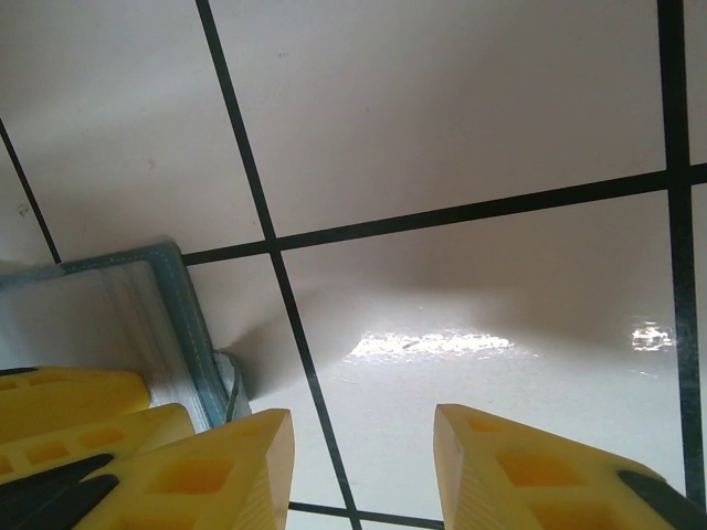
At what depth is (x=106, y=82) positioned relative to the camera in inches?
5.22

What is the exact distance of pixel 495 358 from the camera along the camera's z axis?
115mm

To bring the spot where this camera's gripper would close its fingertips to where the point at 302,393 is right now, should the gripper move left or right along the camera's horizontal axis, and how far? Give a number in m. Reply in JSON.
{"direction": "left", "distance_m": 0.019}

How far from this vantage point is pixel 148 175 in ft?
0.45

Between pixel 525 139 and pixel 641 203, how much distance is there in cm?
2.8

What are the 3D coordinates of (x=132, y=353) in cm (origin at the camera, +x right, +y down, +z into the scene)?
(-8.4, 3.2, 16.4)

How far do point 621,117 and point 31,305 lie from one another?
21.8cm

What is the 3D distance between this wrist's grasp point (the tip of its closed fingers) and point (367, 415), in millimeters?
45

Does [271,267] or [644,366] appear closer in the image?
[644,366]

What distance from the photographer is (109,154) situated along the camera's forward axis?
0.464 feet

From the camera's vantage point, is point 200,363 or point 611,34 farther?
point 200,363

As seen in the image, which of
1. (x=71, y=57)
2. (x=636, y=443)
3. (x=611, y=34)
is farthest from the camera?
(x=71, y=57)

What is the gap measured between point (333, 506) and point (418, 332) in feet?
0.26

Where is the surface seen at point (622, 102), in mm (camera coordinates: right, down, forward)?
(54, -34, 87)

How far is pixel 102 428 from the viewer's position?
11.4 cm

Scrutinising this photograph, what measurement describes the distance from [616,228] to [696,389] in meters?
0.04

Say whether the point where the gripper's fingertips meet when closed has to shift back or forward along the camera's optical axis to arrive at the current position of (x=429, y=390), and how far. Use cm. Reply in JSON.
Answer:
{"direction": "forward", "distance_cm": 3.3}

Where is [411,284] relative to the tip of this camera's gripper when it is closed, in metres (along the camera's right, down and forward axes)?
(0.014, -0.030, 0.024)

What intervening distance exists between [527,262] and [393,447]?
7.3cm

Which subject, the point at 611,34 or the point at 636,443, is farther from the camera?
the point at 636,443

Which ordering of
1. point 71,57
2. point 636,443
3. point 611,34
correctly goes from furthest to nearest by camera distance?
point 71,57 → point 636,443 → point 611,34

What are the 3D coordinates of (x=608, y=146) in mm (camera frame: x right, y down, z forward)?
(53, -26, 90)

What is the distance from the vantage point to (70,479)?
0.302ft

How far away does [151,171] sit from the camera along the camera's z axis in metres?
0.14

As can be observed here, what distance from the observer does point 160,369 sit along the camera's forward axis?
0.524ft

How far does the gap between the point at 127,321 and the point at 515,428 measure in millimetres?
140

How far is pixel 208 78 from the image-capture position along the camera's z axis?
0.12 meters
